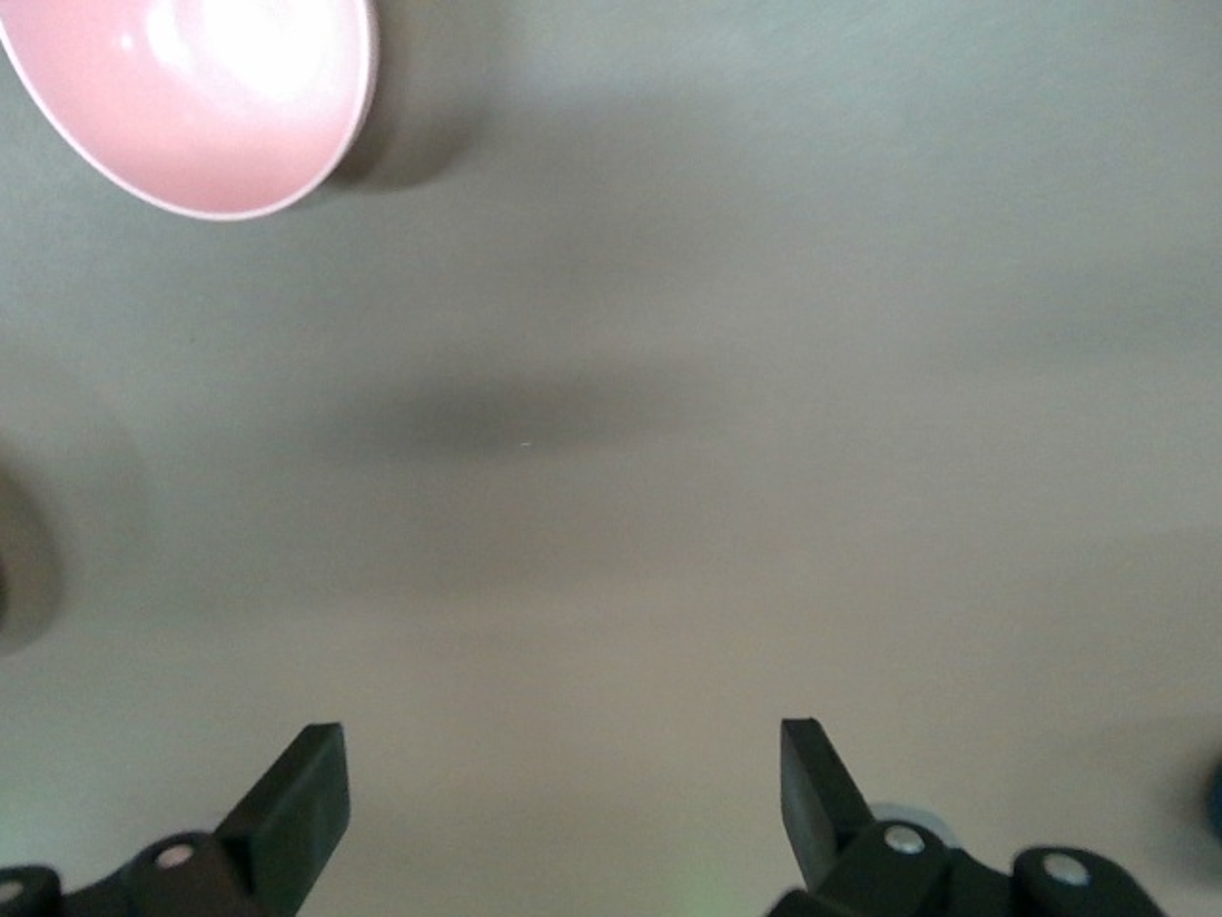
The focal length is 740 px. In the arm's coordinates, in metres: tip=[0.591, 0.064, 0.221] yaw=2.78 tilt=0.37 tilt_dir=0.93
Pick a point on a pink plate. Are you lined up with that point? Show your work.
Pink plate: at (218, 109)
Spot straight below the gripper: (635, 377)
Gap right in the image: about -0.174 m
Gap up in the image: about 0.121 m
Image right, in the arm's axes = (cos(yaw), sin(yaw)) = (cos(2.78), sin(2.78)) = (-0.935, 0.354)
Image up, in the arm's axes = (-sin(yaw), cos(yaw)) = (-0.354, -0.935)
Move = gap right * image right + gap up * image up = -0.174 * (-0.935, 0.354) + 0.121 * (-0.354, -0.935) = (0.120, -0.175) m
Target = tip + move = (0.591, 0.064) + (0.120, -0.175) = (0.711, -0.111) m
Distance to move = sqrt(0.120^2 + (-0.175)^2) = 0.212 m
Lined up (within 0.02 m)? 0.212 >= 0.02, so no
